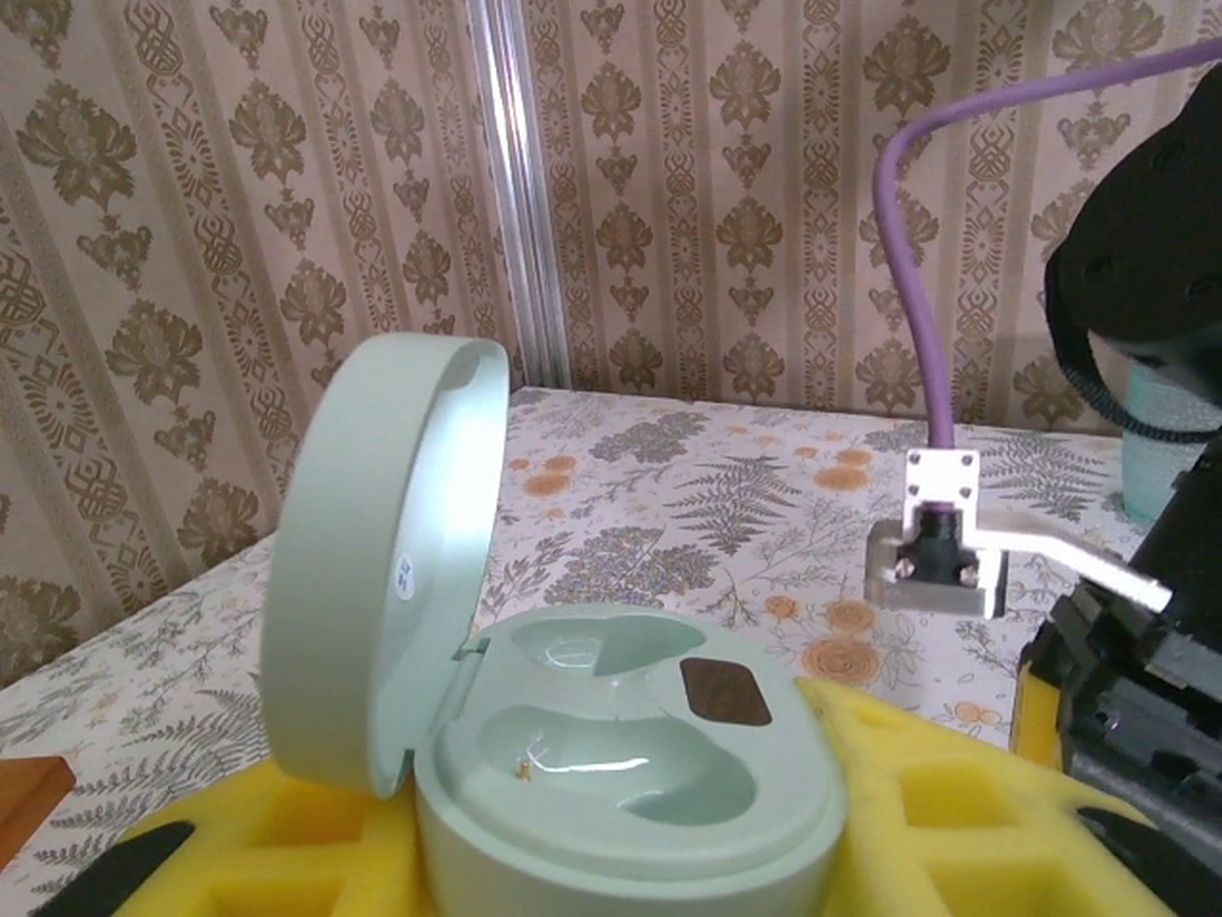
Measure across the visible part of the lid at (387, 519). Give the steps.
True size ≈ 3.7 cm
Endpoints: (334, 784), (424, 335)
Size in the image = √((424 − 334)² + (784 − 335)²) = 458 px
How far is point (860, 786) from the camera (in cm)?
6.5
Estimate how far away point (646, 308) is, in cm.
82.5
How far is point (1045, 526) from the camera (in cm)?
21.1
